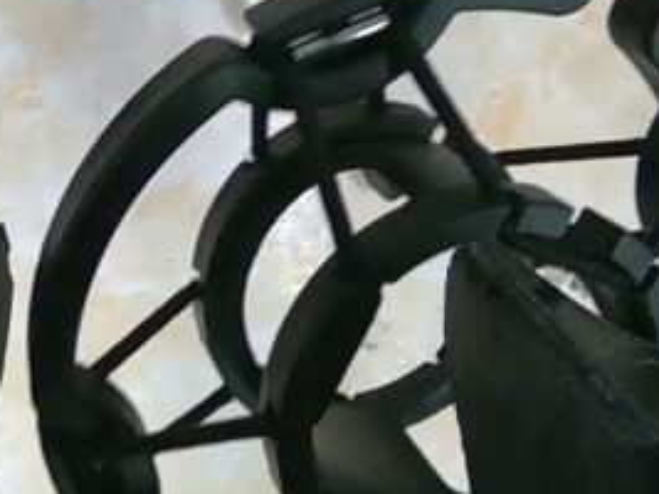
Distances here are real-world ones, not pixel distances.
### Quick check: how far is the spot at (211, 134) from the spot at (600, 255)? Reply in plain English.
From the spot at (211, 134) to the spot at (600, 255) it is 18.1 cm.

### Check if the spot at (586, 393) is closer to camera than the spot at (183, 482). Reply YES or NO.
YES

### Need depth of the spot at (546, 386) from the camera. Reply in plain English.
The depth of the spot at (546, 386) is 10.6 cm.

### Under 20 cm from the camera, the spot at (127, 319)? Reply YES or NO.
NO

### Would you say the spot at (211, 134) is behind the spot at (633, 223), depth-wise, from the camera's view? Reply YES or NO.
NO

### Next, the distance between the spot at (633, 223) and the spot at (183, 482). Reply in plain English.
From the spot at (633, 223) to the spot at (183, 482) it is 17.7 cm.

